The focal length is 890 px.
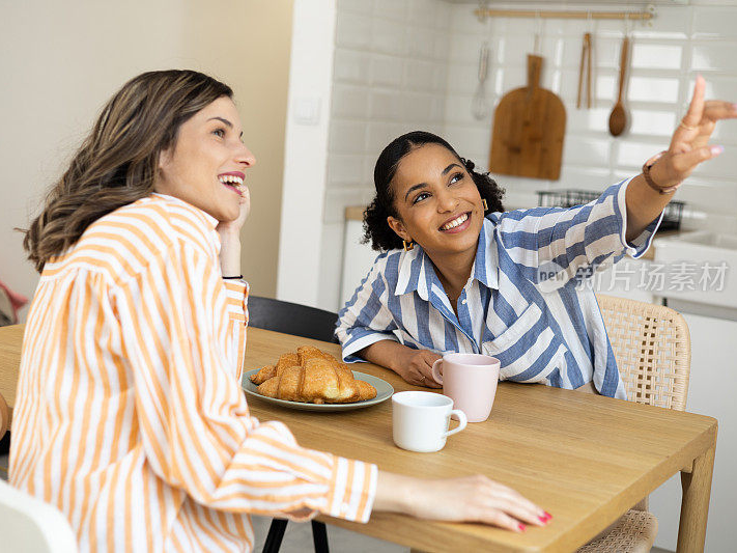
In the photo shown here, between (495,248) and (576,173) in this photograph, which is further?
(576,173)

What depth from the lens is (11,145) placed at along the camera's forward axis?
11.0 feet

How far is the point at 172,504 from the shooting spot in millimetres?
1005

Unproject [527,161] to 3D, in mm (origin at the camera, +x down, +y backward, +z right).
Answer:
(-459, -3543, 632)

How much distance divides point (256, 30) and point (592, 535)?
11.9 ft

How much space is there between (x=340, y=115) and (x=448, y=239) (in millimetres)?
1598

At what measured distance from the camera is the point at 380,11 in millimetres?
3265

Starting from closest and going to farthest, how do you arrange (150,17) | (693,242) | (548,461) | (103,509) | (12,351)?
(103,509) → (548,461) → (12,351) → (693,242) → (150,17)

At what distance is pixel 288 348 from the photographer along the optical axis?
1.78 meters

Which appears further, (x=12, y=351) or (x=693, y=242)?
(x=693, y=242)

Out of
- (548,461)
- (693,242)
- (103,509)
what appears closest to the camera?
(103,509)

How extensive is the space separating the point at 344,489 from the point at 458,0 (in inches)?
119

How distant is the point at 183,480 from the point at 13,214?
2.75m

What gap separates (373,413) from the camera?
1353 millimetres

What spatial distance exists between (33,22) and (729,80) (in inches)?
101

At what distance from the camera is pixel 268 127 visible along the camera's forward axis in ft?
14.2

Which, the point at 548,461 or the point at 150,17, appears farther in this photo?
the point at 150,17

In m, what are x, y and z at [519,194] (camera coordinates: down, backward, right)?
(-0.33, -3.58, 0.61)

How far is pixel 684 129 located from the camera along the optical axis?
1211mm

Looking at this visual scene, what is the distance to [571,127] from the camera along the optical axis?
11.3 feet

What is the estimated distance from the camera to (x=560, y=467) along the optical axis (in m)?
1.16

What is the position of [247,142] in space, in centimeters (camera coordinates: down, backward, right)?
(-64, -424, -58)

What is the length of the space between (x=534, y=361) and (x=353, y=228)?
5.72ft
